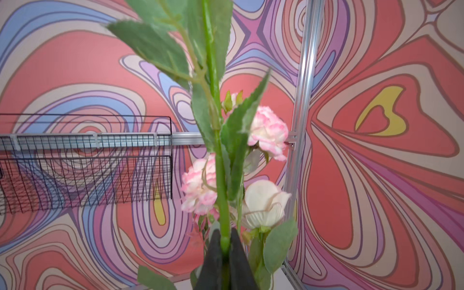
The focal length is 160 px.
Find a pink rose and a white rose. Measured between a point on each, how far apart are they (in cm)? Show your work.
Pink rose: pixel (200, 196), depth ≈ 16.0 cm
White rose: pixel (264, 202), depth ≈ 18.5 cm
Difference in the image plane ≈ 7.1 cm
Depth difference = 18.5 − 16.0 = 2.5 cm
Total distance = √(difference in the image plane² + depth difference²) = √(7.1² + 2.5²) = 7.5 cm
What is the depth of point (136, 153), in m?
0.467
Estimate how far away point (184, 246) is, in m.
0.561
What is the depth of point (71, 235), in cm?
46.0
